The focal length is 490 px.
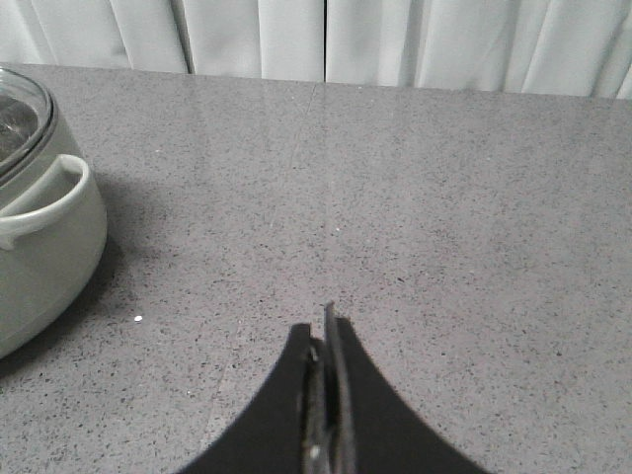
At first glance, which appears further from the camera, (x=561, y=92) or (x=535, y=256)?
(x=561, y=92)

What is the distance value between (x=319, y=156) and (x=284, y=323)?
0.233m

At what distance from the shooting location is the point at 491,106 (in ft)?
2.077

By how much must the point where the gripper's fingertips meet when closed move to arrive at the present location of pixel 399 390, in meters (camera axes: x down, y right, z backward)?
(0.081, 0.056, -0.217)

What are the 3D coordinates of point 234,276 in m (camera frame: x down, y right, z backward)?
(0.043, -0.067, -0.414)

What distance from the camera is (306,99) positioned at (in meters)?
0.650

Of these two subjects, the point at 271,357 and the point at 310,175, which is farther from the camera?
the point at 310,175

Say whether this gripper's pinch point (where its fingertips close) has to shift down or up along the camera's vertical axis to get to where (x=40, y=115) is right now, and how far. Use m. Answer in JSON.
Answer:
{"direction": "up", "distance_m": 0.110}

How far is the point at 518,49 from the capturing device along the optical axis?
2.054ft

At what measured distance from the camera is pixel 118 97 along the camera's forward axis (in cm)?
65.7

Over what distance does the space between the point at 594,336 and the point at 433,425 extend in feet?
0.491

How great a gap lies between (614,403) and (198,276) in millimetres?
319

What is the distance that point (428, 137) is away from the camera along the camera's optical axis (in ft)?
1.891

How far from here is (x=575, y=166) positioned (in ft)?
1.745

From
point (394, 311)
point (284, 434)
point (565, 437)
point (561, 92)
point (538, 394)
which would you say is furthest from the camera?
point (561, 92)

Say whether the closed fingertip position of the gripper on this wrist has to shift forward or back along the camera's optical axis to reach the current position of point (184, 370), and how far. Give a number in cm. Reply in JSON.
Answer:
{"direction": "forward", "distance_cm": 23.0}

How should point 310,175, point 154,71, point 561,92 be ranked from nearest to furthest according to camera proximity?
point 310,175 < point 561,92 < point 154,71

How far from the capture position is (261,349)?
35.9 cm

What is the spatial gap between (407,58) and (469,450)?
0.505 m

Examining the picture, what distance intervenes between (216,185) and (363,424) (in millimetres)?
456

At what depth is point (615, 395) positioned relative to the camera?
0.331 m

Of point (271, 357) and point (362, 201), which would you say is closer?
point (271, 357)

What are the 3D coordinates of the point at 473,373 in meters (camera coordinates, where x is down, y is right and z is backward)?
(0.104, 0.113, -0.343)

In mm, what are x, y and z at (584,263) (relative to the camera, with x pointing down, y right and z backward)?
(32, 234, -423)

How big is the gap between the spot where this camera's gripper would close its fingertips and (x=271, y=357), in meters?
0.248

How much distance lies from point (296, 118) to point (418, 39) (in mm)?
193

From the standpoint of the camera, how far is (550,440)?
30.8 centimetres
